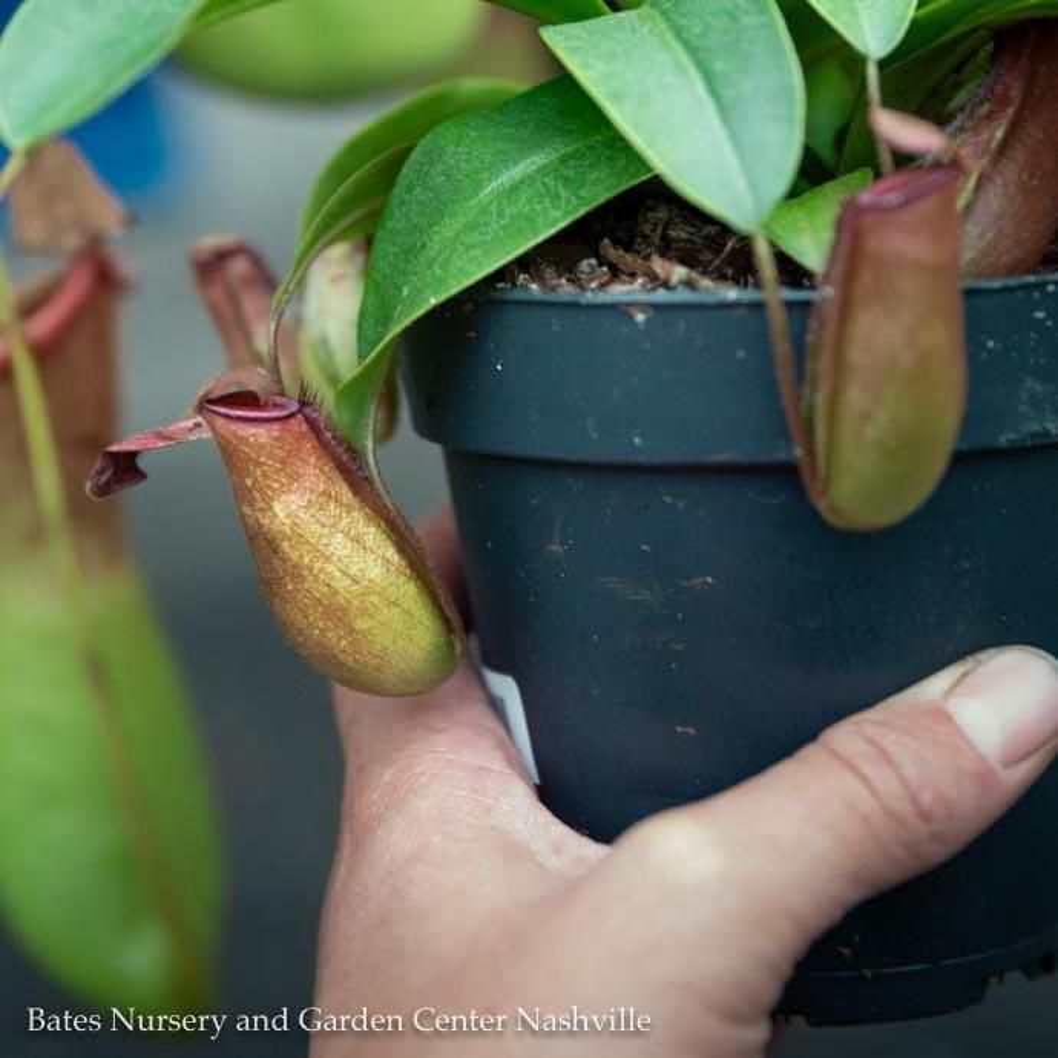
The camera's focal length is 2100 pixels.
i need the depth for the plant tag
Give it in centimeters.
32.8

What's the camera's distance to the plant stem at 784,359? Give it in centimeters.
24.4

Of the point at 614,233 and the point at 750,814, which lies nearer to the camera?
point at 750,814

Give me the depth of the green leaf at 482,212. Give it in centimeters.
28.7

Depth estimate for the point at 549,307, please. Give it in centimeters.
28.4

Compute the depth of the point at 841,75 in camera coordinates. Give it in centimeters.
32.2

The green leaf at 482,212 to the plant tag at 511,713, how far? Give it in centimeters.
8.3

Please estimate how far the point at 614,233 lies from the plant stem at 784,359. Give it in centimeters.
7.3

